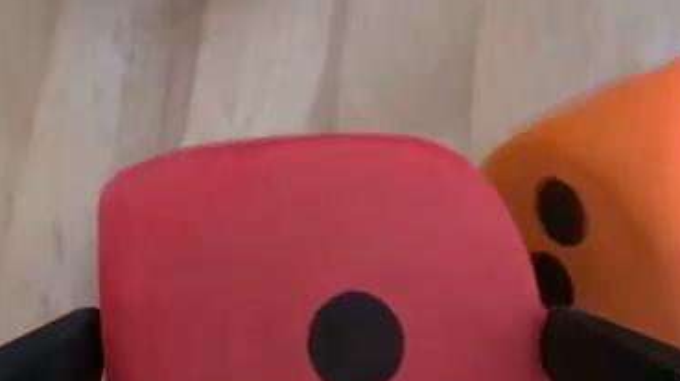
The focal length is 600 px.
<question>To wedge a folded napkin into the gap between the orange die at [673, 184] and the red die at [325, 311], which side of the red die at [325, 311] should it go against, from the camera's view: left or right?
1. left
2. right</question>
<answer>2</answer>
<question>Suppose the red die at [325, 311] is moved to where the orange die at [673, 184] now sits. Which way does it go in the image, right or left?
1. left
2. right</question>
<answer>2</answer>
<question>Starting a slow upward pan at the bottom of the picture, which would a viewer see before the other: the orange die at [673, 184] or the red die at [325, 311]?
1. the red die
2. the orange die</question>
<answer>1</answer>
